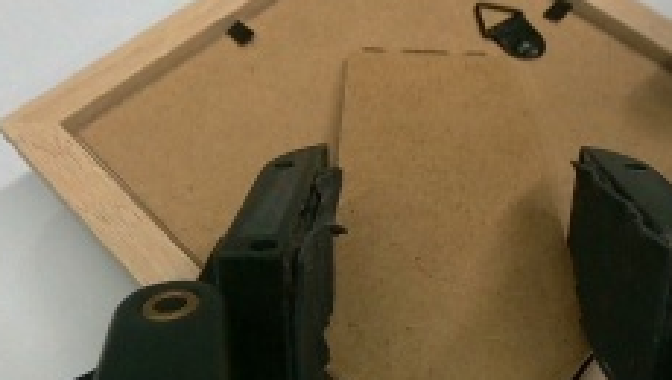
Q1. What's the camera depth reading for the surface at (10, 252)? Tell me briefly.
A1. Its depth is about 14.6cm.

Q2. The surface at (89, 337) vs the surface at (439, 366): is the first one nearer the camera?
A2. no

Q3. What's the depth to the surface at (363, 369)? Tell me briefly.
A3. Close to 8.9cm.

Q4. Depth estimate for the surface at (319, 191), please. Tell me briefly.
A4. Around 8.9cm.

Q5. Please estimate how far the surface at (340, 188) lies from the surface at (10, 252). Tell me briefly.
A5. Looks like 8.6cm.

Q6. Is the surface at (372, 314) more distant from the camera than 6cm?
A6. yes

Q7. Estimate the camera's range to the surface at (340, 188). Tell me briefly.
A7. About 10.1cm from the camera.

